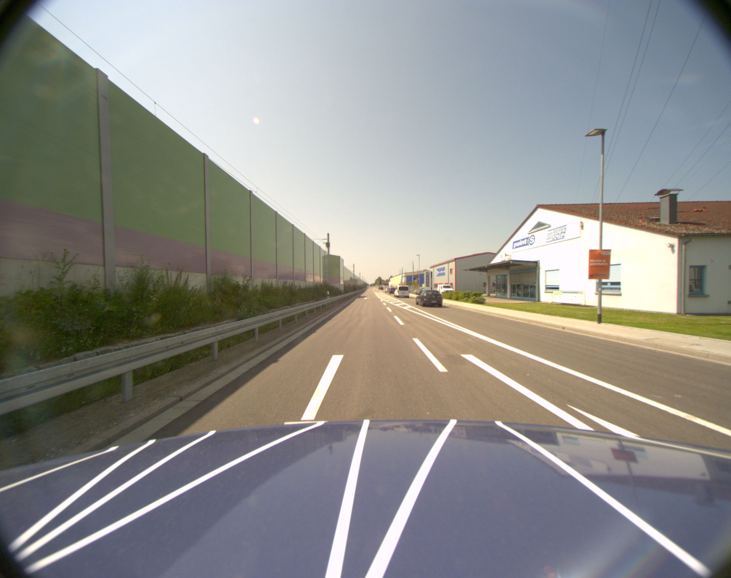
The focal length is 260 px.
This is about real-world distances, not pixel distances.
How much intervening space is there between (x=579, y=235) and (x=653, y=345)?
14.7 metres

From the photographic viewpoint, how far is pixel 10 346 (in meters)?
3.88

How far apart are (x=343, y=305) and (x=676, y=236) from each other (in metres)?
21.6

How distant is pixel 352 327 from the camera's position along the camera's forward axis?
1087 centimetres

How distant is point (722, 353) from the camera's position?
6263 mm

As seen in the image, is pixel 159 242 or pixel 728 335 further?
pixel 728 335

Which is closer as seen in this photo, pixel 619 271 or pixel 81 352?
pixel 81 352

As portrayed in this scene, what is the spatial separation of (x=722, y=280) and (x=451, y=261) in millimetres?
44174

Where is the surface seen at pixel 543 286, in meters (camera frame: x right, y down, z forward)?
(15.55, -0.50, 22.65)

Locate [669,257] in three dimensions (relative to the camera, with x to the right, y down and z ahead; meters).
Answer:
(15.39, -1.75, 13.05)

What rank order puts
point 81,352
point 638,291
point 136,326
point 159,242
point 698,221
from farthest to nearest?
point 698,221, point 638,291, point 159,242, point 136,326, point 81,352

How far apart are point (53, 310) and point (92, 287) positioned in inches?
31.4

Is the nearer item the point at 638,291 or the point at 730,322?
the point at 730,322

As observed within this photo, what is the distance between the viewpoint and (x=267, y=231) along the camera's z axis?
1569 centimetres

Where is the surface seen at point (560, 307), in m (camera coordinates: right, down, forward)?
(13.25, 1.09, 17.59)

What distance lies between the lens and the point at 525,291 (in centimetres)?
2741

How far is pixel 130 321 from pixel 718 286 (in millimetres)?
23790

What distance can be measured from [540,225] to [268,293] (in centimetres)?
2610

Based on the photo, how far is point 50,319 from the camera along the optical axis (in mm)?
4627

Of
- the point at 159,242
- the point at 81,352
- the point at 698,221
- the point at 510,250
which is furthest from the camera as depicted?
the point at 510,250

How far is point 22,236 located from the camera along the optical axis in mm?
4680

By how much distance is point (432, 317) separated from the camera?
14176 mm

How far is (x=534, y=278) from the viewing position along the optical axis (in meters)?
23.7
